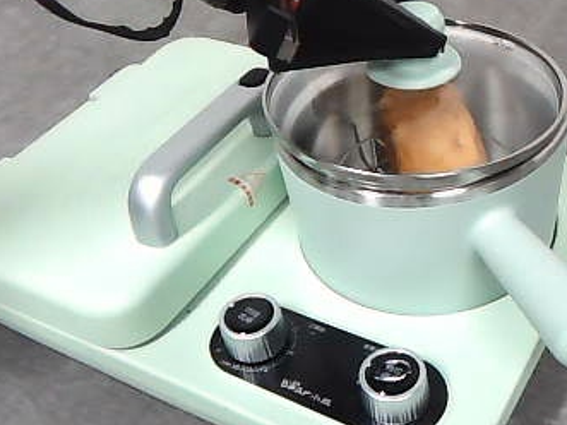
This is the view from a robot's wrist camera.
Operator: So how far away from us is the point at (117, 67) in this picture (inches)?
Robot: roughly 30.2 inches
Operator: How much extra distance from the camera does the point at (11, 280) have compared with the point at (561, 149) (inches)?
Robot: roughly 2.7 inches
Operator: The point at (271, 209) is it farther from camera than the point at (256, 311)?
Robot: yes
